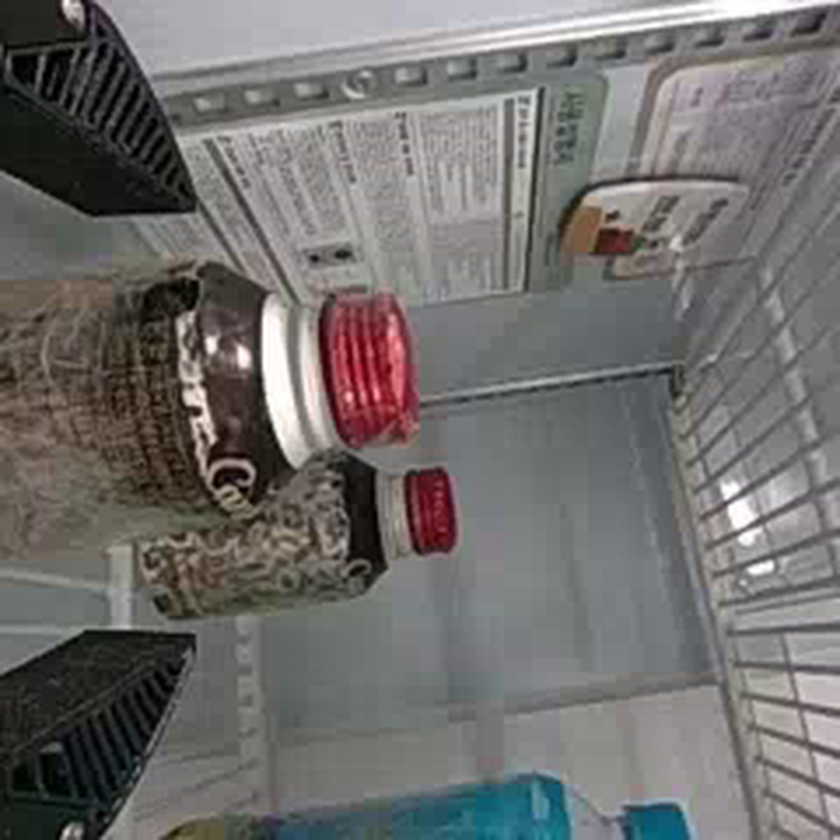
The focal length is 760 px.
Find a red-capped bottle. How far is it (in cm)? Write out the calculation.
Pixel: (351, 516)
Endpoints: (161, 609), (447, 477)
Span in the image = sqrt((447 - 161)^2 + (609 - 477)^2) = 315 px
Actual span ≈ 12.9 cm
Distance from the camera = focal length * actual span / span in the image = 760 * 12.9 / 315 = 31.1 cm
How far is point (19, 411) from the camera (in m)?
0.159
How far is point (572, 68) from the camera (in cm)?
21.9
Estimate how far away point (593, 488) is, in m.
0.483
